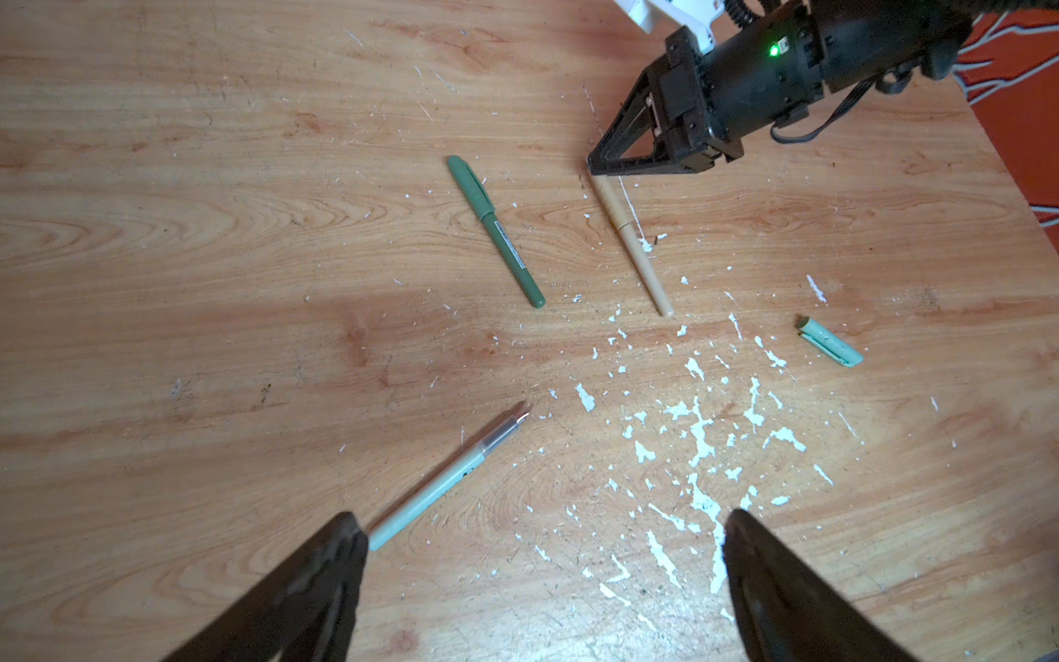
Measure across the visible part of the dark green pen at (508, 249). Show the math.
Physical span ≈ 14.0 cm
Endpoints: (451, 156), (543, 305)
Apparent span = √((543 - 451)² + (305 - 156)²) = 175 px
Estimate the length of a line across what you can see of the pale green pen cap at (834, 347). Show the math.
Physical span ≈ 6.1 cm
Endpoints: (799, 322), (857, 364)
Apparent span = √((857 - 799)² + (364 - 322)²) = 72 px
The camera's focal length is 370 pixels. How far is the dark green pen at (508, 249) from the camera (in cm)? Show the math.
Depth = focal length · physical span / apparent span = 370 · 14.0 / 175 = 29.6 cm
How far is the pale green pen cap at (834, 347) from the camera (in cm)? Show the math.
Depth = focal length · physical span / apparent span = 370 · 6.1 / 72 = 31.3 cm
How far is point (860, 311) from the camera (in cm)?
35.7
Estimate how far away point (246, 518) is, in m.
0.217
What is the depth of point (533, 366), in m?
0.277
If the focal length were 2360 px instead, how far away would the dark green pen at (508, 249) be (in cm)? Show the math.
Depth = focal length · physical span / apparent span = 2360 · 14.0 / 175 = 188.8 cm
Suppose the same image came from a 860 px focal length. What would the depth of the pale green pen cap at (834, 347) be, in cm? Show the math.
Depth = focal length · physical span / apparent span = 860 · 6.1 / 72 = 72.9 cm
